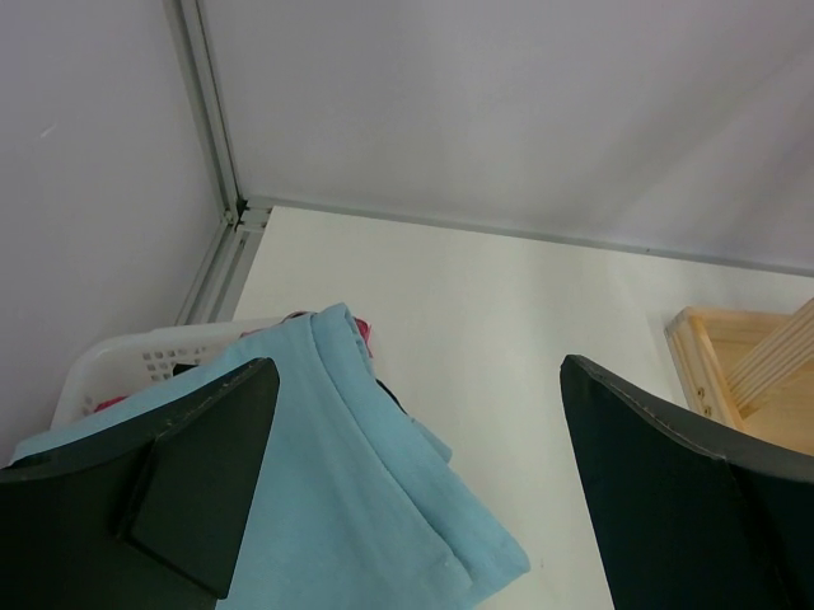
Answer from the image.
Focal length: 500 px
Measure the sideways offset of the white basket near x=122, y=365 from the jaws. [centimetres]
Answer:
26.2cm to the left
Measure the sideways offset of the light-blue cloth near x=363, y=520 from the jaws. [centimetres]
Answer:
3.2cm to the left
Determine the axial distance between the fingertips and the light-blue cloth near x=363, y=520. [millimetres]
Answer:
12mm
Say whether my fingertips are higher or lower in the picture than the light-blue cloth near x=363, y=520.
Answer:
higher
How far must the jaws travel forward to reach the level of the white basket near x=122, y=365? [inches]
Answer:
6.2in
